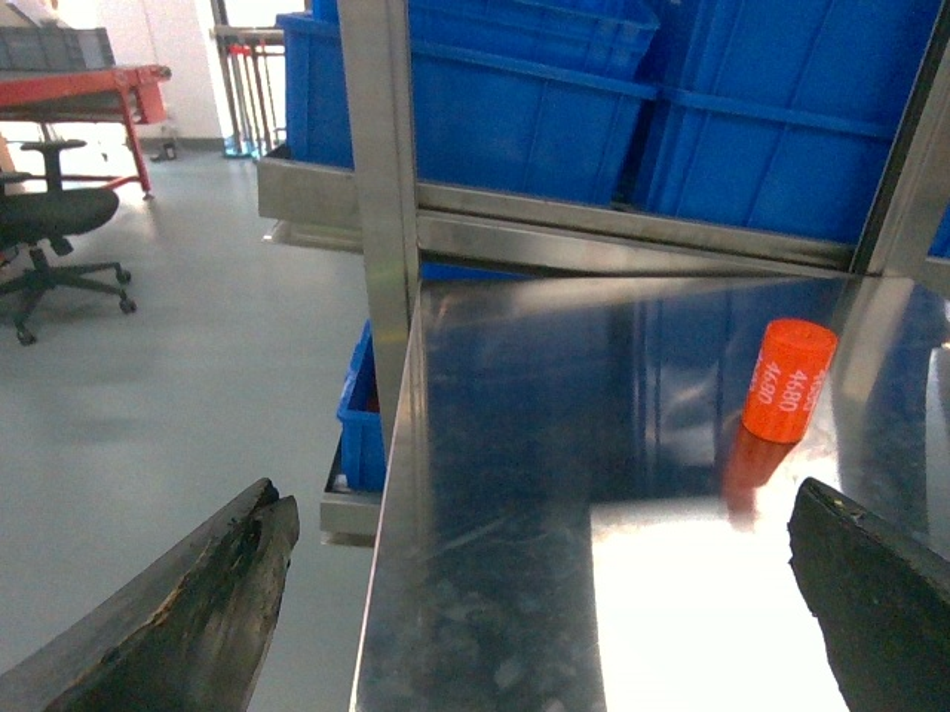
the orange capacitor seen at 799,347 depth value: 0.408 m
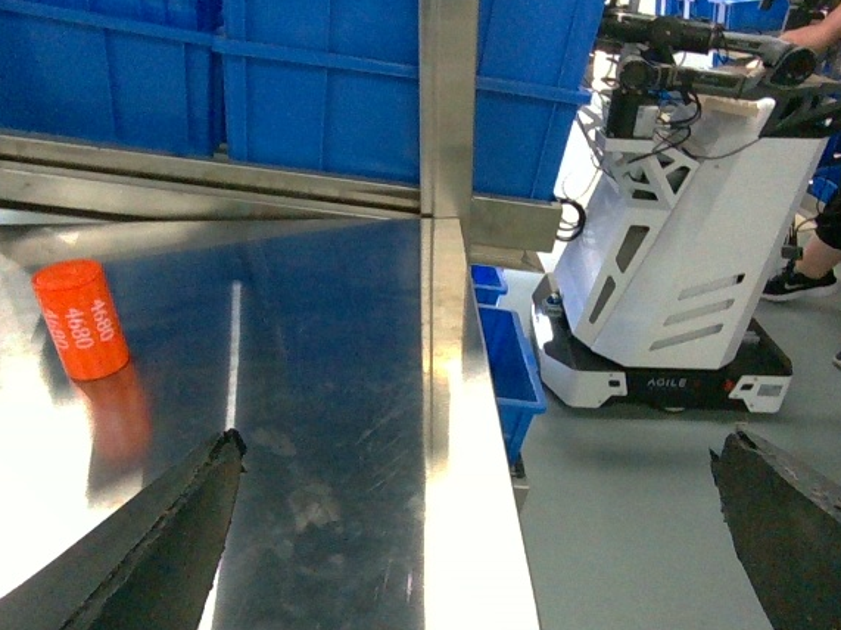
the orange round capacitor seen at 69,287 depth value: 0.416 m
